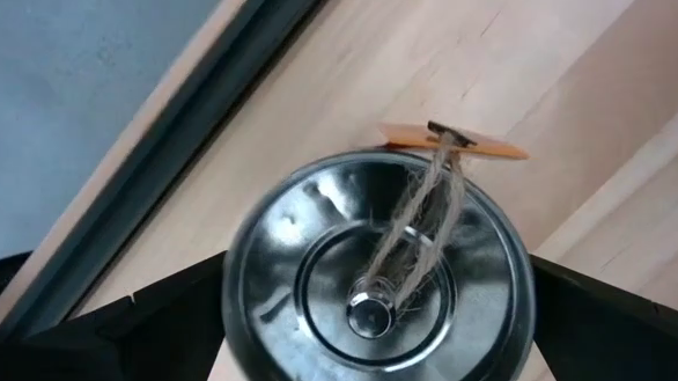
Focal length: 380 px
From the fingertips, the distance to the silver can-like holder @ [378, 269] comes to 2.4 cm.
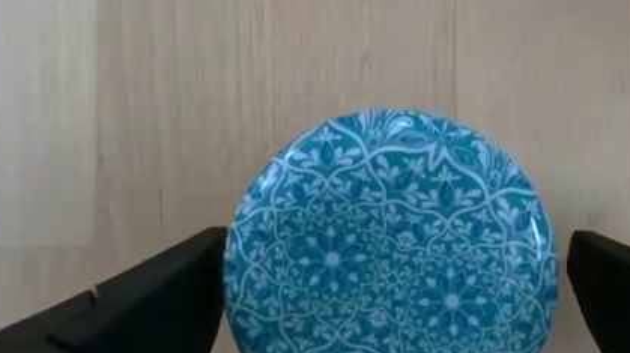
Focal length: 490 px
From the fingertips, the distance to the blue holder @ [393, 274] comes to 2.3 cm.
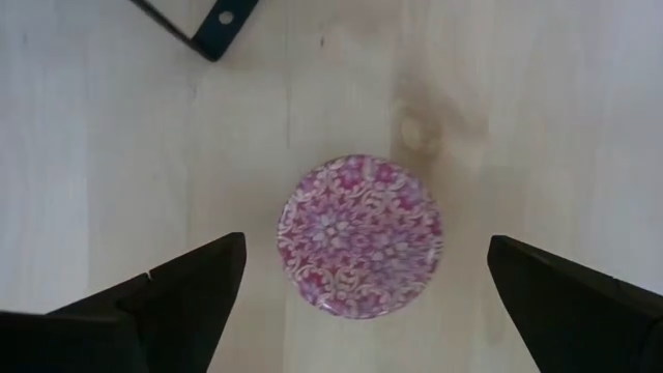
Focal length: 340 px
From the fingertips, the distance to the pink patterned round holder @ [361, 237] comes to 1.3 cm.
